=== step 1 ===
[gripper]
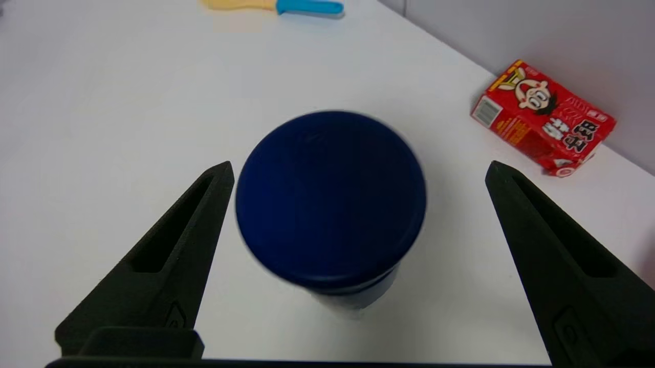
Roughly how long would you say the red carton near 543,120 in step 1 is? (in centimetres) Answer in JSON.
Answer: {"value_cm": 9.4}
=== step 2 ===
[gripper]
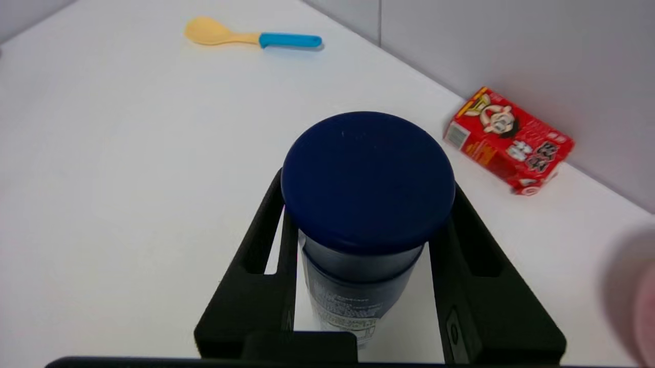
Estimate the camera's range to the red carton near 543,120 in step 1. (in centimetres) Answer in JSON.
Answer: {"value_cm": 26.3}
